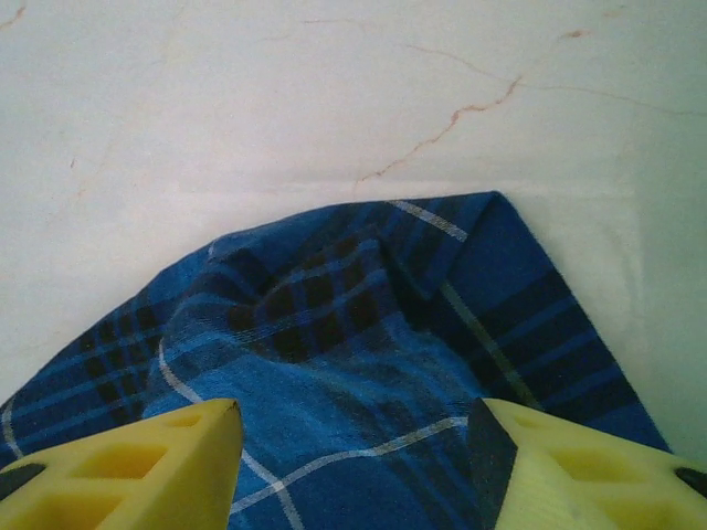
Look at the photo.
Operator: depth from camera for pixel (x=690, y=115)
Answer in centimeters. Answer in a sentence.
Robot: From where the picture was taken, pixel (x=690, y=115) is about 11.3cm away.
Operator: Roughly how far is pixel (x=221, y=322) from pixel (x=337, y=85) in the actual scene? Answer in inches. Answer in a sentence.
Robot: A straight line from pixel (x=221, y=322) to pixel (x=337, y=85) would be 3.3in long.
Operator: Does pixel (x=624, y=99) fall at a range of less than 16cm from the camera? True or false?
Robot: true
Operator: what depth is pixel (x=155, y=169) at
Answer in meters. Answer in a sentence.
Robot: Pixel (x=155, y=169) lies at roughly 0.166m from the camera.
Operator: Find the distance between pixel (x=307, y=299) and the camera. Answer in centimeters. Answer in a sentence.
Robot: The camera sees pixel (x=307, y=299) at a depth of 12.1cm.
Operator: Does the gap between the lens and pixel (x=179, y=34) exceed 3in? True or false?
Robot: true
